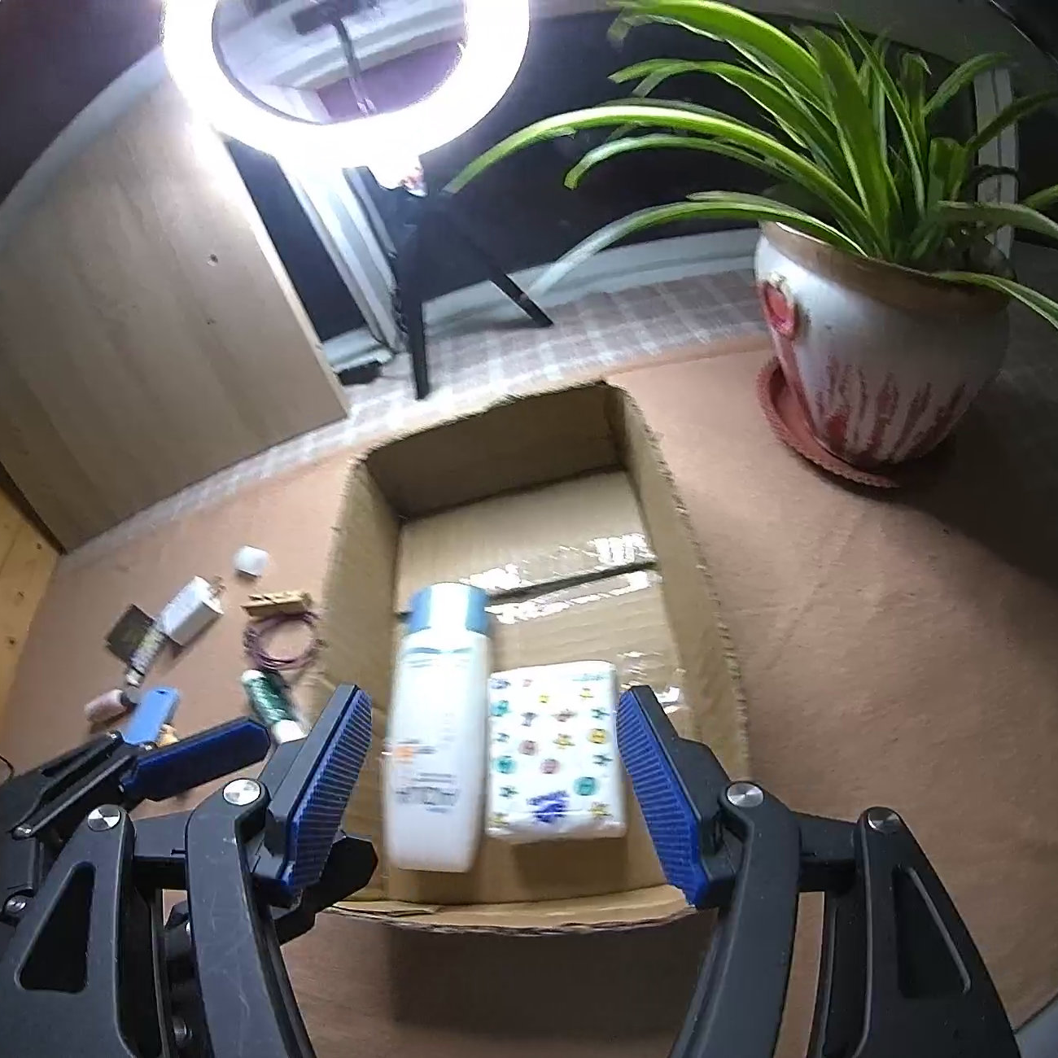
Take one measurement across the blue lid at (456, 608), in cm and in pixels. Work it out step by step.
Physical size ≈ 4.1 cm
Endpoints: (410, 608), (486, 608)
Size in pixels = 486 − 410 = 76 px
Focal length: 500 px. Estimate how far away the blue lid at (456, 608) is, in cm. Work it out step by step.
Distance from the camera = focal length × physical size ÷ size in pixels = 500 × 4.1 ÷ 76 = 27.0 cm
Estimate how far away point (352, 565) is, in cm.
26.9
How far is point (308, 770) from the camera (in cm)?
8.2
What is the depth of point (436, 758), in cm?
20.6
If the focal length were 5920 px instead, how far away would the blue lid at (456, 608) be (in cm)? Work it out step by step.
Distance from the camera = focal length × physical size ÷ size in pixels = 5920 × 4.1 ÷ 76 = 319.4 cm
